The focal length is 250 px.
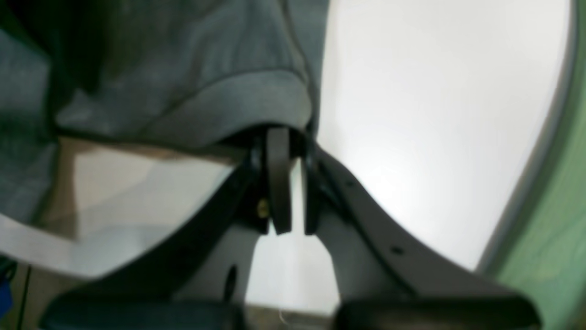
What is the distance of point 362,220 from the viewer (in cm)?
6.5

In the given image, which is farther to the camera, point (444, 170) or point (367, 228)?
point (444, 170)

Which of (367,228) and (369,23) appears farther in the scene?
(369,23)

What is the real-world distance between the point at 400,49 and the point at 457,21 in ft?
0.098

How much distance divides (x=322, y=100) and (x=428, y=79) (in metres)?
0.054

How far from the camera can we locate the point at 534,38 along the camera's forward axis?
12.2cm

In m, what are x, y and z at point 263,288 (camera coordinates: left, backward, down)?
(0.016, -0.137, 0.067)

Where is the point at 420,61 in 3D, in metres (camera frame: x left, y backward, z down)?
(-0.060, -0.118, -0.049)

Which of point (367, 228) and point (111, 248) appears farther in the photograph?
point (111, 248)

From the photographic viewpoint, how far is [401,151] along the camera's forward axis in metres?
0.128

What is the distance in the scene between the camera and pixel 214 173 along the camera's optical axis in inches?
4.64

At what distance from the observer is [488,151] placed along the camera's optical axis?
13.3 centimetres

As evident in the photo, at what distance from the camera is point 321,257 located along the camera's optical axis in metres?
0.137

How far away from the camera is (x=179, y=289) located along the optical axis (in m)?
0.047

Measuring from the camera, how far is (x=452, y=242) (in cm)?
14.3

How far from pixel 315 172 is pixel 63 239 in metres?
0.126

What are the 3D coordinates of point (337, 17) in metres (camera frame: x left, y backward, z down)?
(-0.019, -0.110, -0.065)

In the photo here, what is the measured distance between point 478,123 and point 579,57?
2.51 inches

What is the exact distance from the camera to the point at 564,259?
0.156m

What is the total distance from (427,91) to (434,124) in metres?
0.017

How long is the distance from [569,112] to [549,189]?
43 millimetres
